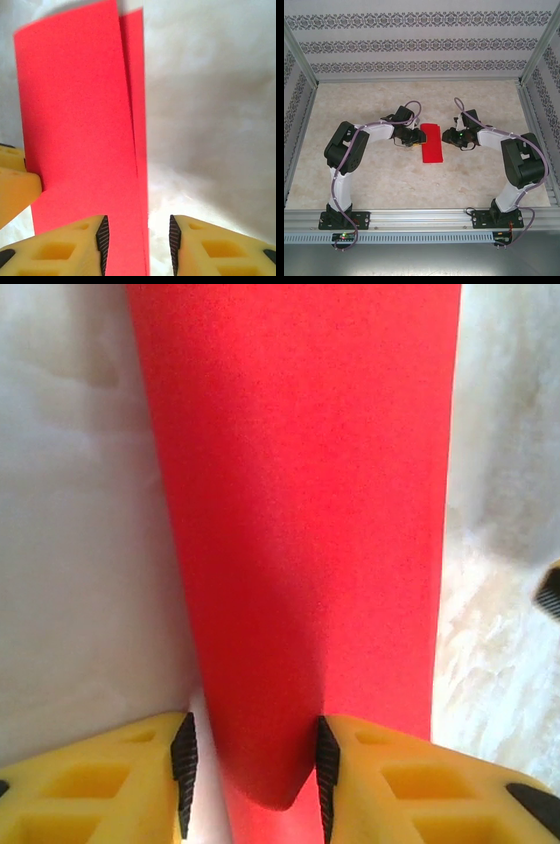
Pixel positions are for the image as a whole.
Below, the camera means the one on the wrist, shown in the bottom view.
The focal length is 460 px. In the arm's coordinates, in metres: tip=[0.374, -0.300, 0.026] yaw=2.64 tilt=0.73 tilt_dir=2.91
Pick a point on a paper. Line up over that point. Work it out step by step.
Paper: at (295, 519)
Where the gripper would land: (252, 732)
Gap right in the picture ≈ 0.012 m
Gap up in the picture ≈ 0.043 m
Picture right, in the arm's axes = (cos(yaw), sin(yaw)) = (cos(2.64), sin(2.64)) = (-0.877, 0.481)
Picture up, in the arm's axes = (-sin(yaw), cos(yaw)) = (-0.481, -0.877)
Move = gap right × picture right + gap up × picture up = 0.012 × (-0.877, 0.481) + 0.043 × (-0.481, -0.877) = (-0.031, -0.032) m
Goal = tip + move = (0.374, -0.300) + (-0.031, -0.032) = (0.343, -0.332) m
Length of the move = √((-0.031)² + (-0.032)²) = 0.045 m
Lined up before the move (within 0.02 m)? 0.045 ≥ 0.02, so no
